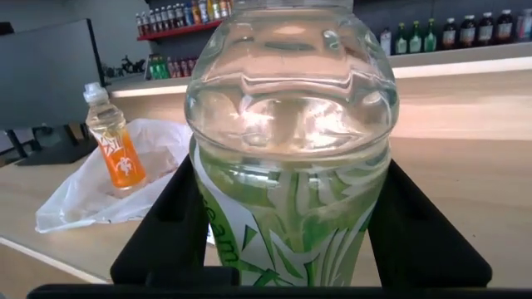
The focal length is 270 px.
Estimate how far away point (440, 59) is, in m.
0.475
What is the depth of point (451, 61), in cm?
45.0
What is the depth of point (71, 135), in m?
0.933
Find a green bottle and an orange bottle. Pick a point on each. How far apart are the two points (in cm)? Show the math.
Green bottle: pixel (429, 44), depth ≈ 172.5 cm
Orange bottle: pixel (105, 120), depth ≈ 54.3 cm
Gap in the image plane ≈ 150.3 cm
Depth gap = 172.5 − 54.3 = 118.2 cm
Straight-line distance = √(gap in the image plane² + depth gap²) = √(150.3² + 118.2²) = 191.2 cm
